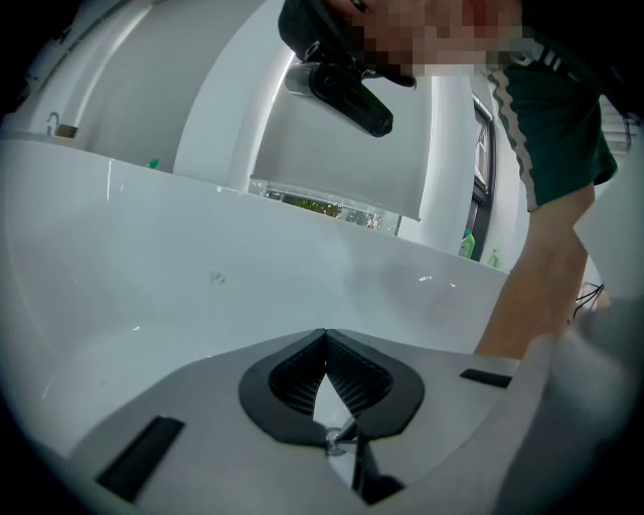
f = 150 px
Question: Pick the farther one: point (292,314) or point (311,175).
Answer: Point (311,175)

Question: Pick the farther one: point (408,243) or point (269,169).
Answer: Point (269,169)

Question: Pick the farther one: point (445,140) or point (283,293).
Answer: Point (445,140)

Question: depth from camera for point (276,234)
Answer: Approx. 306 millimetres

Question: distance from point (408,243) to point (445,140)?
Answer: Approx. 673 millimetres

